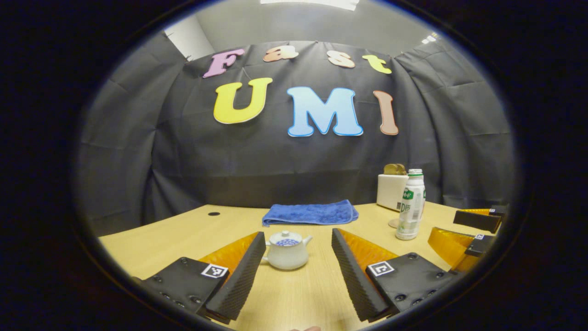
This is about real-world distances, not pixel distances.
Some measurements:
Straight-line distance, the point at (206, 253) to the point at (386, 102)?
~118.5cm
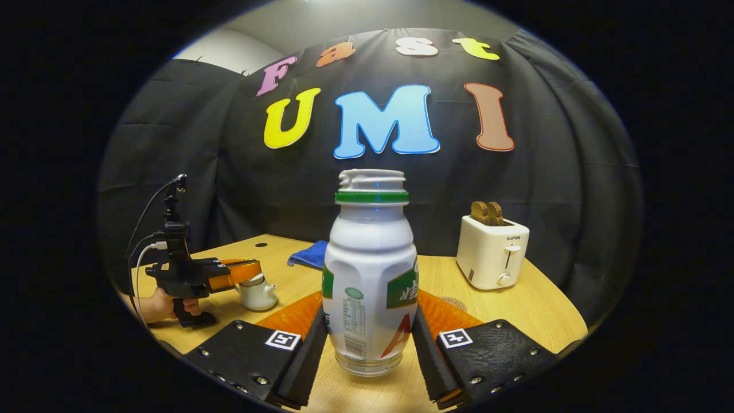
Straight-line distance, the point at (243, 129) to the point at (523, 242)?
~128.1cm
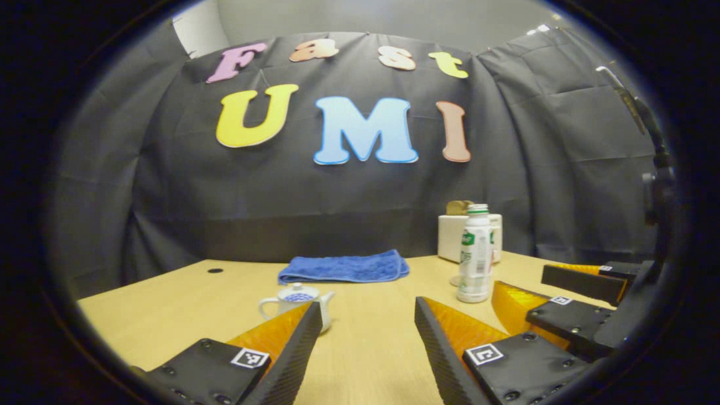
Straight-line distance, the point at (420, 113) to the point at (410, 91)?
~15.1cm
